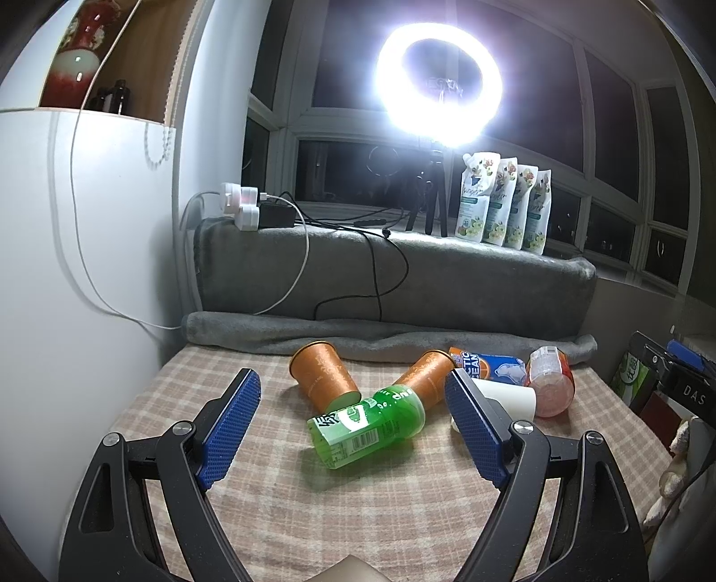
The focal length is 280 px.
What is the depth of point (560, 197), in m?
1.09
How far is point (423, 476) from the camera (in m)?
0.24
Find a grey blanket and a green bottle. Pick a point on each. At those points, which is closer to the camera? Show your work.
Grey blanket: pixel (359, 340), depth ~ 44.4 cm
Green bottle: pixel (347, 435), depth ~ 23.7 cm
Comparison: 23.7 < 44.4
Closer to the camera: green bottle
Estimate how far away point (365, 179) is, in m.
1.13
